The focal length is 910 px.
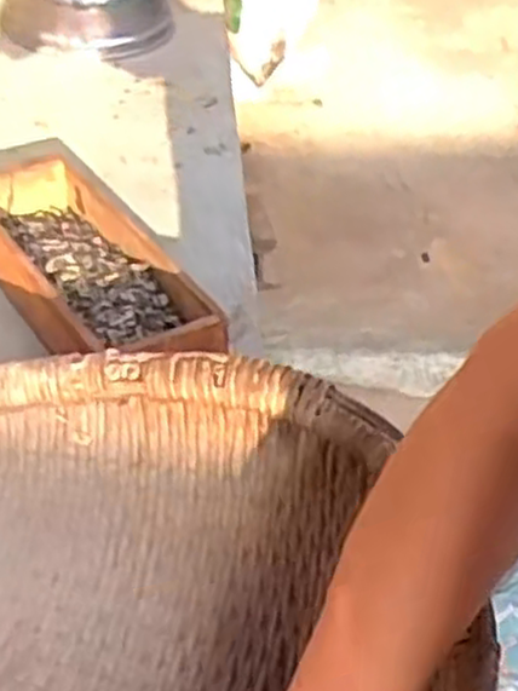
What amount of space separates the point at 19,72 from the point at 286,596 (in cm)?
85.9

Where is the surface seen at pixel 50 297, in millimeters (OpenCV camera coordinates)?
(-167, -36, 753)

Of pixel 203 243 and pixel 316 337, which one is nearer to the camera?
pixel 203 243

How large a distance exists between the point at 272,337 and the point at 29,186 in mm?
1041

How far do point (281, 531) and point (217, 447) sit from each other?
0.07m

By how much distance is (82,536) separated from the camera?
59.8 centimetres

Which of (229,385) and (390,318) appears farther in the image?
(390,318)

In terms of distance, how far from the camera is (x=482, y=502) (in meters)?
0.37

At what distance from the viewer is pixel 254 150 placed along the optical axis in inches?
100.68

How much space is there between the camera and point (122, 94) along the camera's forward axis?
1.19m

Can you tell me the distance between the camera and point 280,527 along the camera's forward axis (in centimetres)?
57.9

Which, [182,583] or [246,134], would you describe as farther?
[246,134]

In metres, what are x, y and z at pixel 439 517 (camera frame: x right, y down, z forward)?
(0.076, 0.072, 0.375)

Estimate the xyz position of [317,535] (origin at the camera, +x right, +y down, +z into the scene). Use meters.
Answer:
(0.038, 0.123, 0.579)

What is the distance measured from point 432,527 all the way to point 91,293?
0.47m

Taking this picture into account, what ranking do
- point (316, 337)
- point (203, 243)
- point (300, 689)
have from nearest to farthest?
point (300, 689)
point (203, 243)
point (316, 337)

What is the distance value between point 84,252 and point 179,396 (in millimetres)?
298

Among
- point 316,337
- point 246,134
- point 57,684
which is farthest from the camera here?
point 246,134

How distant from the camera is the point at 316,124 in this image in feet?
9.05

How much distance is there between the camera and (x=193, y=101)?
117.6cm

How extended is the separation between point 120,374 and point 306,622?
0.650ft

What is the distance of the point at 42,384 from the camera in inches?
23.26

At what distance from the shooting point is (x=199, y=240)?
3.049ft
